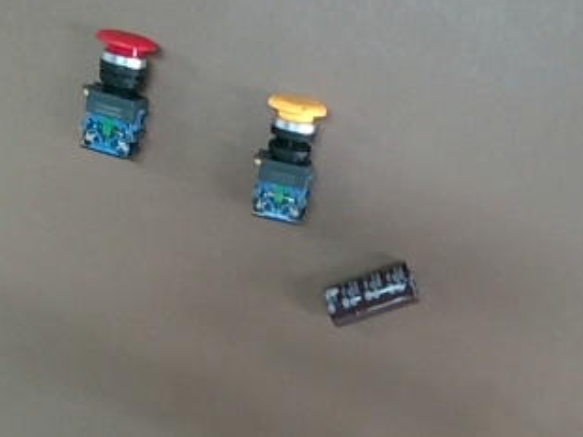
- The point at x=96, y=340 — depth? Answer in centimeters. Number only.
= 55.3
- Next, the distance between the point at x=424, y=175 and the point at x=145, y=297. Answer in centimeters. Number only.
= 22.2
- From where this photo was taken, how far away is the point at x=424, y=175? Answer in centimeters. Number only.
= 49.6
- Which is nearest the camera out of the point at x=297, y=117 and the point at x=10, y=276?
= point at x=297, y=117
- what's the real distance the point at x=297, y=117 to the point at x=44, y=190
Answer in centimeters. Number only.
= 19.6
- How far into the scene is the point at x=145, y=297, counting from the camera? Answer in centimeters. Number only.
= 54.0
